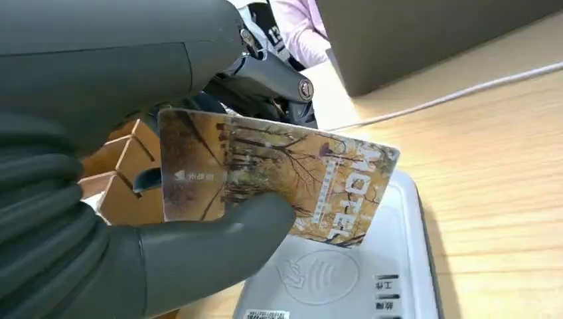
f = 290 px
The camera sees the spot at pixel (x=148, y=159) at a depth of 205 mm.
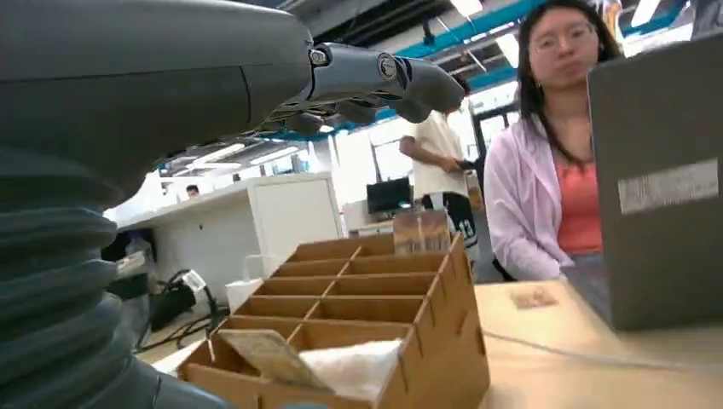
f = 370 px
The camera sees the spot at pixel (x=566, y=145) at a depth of 767 mm.
